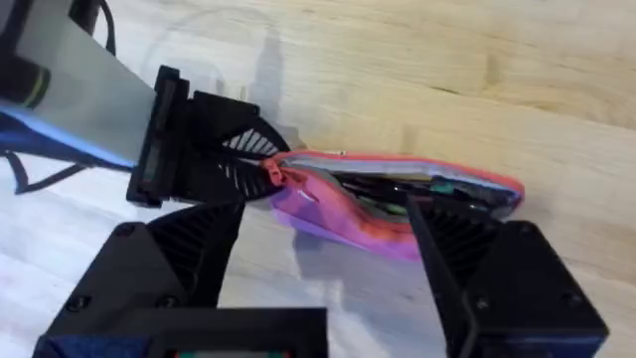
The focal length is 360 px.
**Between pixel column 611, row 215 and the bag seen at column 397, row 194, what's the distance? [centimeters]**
19.8

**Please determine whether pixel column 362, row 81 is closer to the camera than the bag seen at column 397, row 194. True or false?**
false

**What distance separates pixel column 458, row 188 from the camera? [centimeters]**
32.1

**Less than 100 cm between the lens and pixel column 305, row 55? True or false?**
true

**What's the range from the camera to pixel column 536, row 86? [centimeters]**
35.6

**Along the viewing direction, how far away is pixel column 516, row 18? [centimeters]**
36.7

